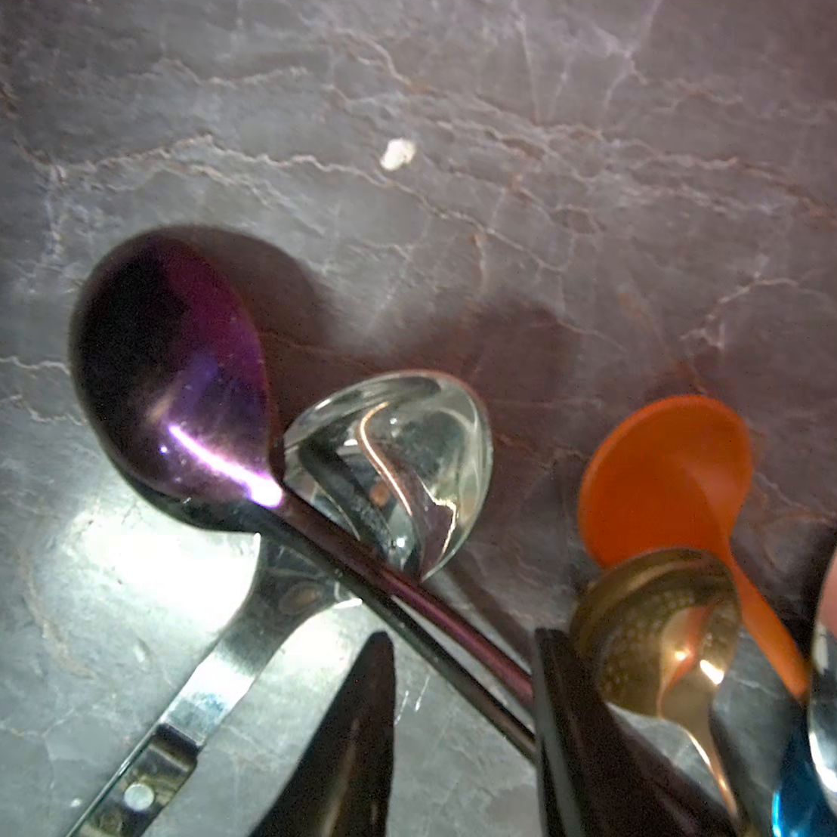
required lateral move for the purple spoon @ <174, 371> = left
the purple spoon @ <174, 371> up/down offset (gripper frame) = up 46mm
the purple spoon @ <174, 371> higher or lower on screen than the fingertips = higher
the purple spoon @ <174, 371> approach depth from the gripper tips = 22mm
